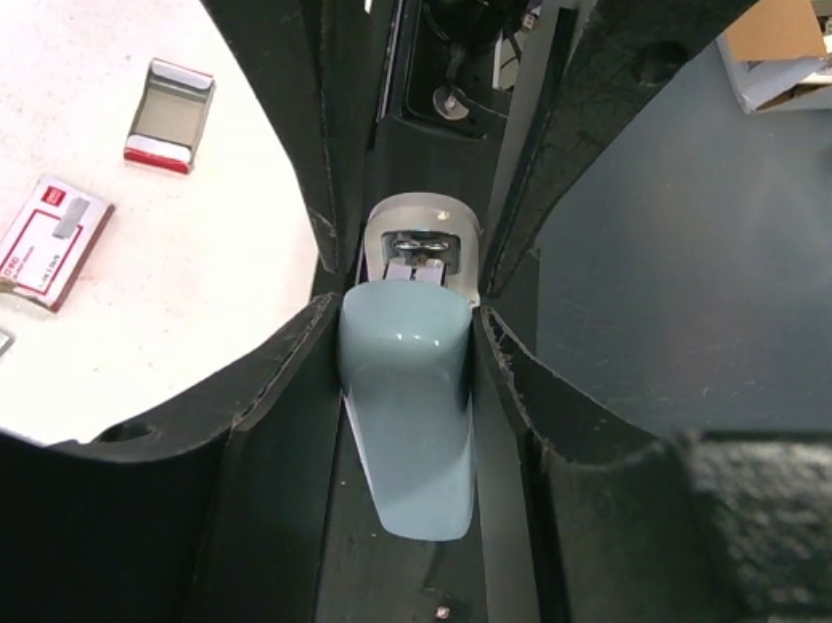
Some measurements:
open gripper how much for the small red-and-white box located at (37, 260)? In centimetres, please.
4.2
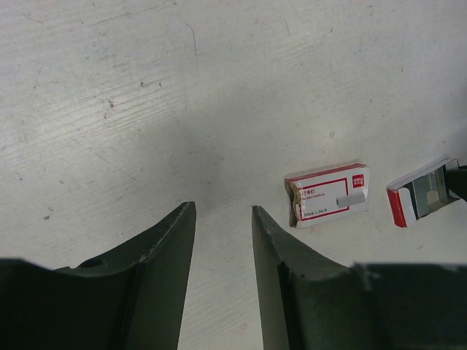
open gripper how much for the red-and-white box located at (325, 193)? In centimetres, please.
4.0
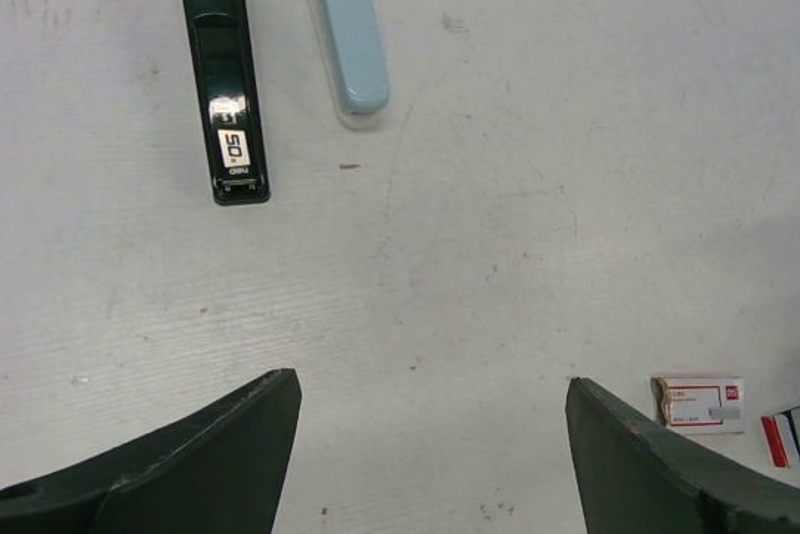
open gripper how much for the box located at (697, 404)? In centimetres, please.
3.9
